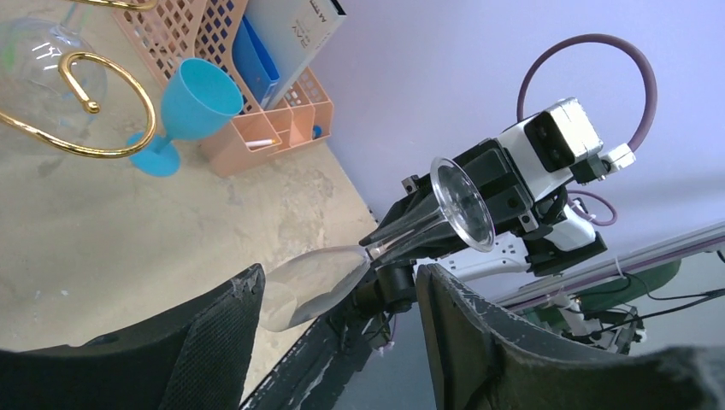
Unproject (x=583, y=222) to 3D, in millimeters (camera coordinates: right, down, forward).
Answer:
(298, 19, 504)

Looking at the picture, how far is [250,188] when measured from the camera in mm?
658

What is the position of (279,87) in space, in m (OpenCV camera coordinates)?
(-0.151, -0.208, 0.631)

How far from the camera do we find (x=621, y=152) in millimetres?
250

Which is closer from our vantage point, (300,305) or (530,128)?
(530,128)

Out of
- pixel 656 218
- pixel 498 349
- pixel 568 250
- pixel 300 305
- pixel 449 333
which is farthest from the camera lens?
pixel 656 218

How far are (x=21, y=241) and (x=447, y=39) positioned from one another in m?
0.77

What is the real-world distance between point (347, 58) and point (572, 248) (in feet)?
2.10

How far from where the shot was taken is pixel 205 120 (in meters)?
0.45

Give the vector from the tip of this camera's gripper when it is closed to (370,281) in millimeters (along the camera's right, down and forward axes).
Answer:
(13, 117, 569)

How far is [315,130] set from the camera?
858 mm

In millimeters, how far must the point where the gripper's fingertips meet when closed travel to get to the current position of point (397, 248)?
123

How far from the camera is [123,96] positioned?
54.2cm

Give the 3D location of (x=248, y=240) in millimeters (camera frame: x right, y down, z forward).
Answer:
(-196, 52, 601)

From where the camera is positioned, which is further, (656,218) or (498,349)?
(656,218)

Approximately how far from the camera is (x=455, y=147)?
841mm

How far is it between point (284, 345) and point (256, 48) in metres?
0.47

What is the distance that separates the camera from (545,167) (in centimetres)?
27.2

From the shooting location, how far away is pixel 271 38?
1.936ft

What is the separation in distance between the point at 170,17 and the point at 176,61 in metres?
0.06

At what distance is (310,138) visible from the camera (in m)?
0.80

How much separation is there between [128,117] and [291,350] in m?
0.43

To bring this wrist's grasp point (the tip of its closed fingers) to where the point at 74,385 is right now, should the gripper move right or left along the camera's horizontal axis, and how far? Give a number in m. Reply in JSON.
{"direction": "left", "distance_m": 0.033}

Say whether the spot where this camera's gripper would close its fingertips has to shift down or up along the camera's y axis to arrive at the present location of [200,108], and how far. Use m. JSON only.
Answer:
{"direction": "up", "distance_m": 0.143}

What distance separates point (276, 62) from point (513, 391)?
24.84 inches

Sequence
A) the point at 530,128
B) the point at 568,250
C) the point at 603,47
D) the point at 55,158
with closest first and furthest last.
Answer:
the point at 530,128
the point at 55,158
the point at 568,250
the point at 603,47

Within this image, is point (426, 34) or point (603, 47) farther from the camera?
point (426, 34)
